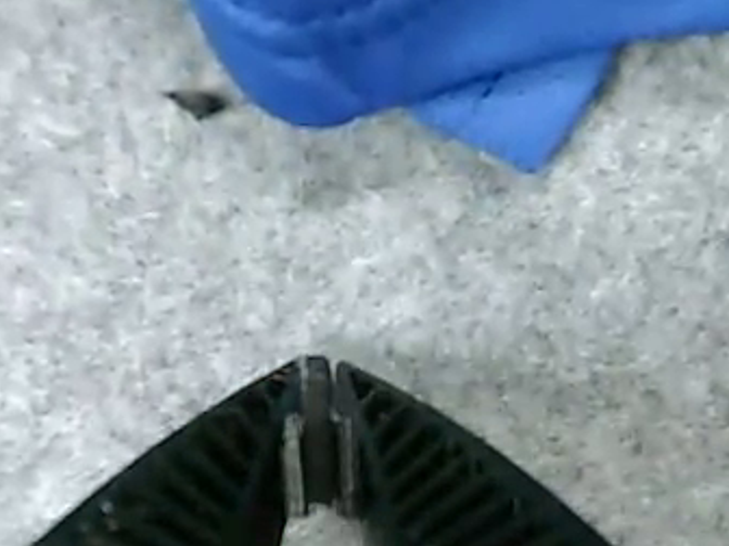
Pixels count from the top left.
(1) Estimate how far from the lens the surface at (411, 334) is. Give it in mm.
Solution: About 122 mm
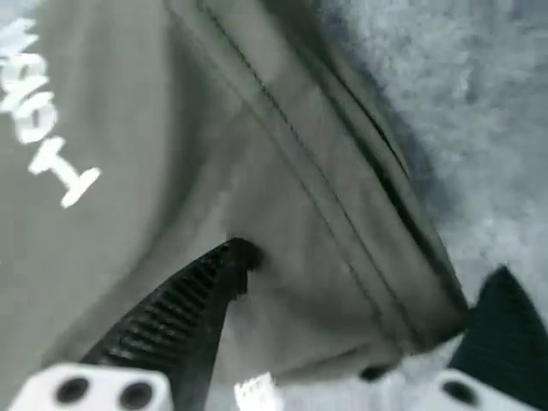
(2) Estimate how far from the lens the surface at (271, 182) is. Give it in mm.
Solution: About 124 mm
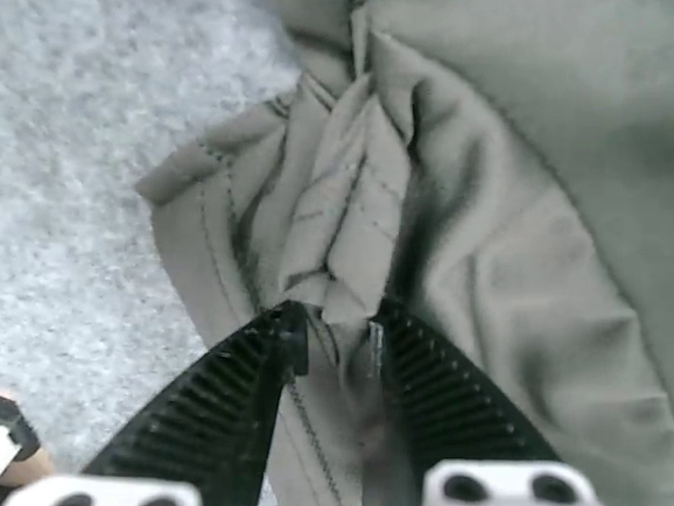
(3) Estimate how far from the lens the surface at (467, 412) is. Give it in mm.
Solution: About 91 mm
